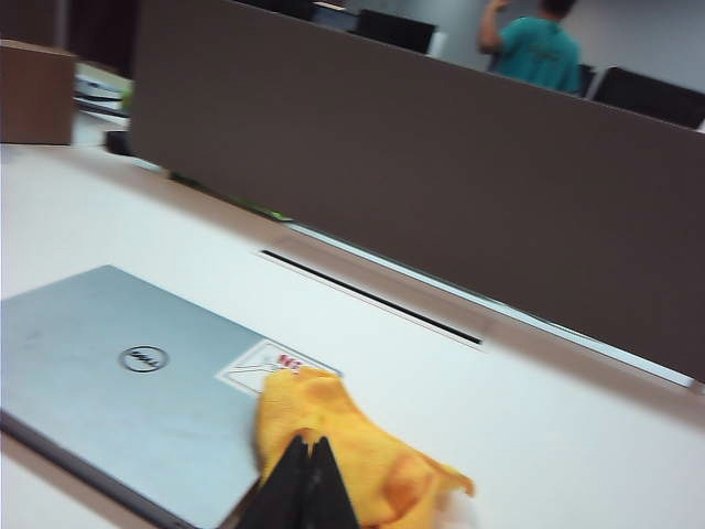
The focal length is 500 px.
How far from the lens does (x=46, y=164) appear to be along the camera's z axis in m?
0.902

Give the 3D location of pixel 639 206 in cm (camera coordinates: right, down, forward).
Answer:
(38.3, -7.7, 68.7)

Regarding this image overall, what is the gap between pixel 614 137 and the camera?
67.3 cm

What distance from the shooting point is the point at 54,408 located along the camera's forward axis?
389 mm

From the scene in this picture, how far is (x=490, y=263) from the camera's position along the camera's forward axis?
796 mm

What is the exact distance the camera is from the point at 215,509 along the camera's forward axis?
1.133ft

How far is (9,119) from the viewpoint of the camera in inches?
36.75

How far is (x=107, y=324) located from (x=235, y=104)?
0.513m

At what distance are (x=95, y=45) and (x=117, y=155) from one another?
0.423 meters

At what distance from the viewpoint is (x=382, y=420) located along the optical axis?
0.506 metres

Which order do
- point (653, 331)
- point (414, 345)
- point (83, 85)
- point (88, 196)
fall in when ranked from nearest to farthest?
1. point (414, 345)
2. point (653, 331)
3. point (88, 196)
4. point (83, 85)

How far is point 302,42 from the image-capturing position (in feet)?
2.626

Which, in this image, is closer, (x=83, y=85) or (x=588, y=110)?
(x=588, y=110)

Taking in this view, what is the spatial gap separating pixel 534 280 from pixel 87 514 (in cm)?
64.8

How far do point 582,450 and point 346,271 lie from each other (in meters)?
0.422

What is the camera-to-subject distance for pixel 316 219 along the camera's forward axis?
89.5 cm

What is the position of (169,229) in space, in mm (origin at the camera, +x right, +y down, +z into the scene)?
(-297, -52, 785)

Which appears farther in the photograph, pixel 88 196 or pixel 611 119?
pixel 88 196

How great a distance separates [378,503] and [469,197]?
51.4 cm

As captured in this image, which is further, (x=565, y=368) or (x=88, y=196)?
(x=88, y=196)

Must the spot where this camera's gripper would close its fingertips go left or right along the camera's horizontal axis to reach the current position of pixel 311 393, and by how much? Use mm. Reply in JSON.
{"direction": "left", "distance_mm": 32}

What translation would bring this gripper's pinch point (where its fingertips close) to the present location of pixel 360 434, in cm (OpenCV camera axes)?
(1.0, 10.3, 31.4)

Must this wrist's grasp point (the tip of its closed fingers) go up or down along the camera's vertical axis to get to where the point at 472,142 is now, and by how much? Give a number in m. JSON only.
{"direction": "up", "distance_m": 0.216}

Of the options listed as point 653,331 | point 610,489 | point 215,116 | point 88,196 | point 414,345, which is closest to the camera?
point 610,489

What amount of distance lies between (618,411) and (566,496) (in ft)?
0.706

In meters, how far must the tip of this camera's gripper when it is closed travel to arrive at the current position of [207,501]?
0.300

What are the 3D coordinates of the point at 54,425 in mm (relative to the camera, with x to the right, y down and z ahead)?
(-226, 121, 374)
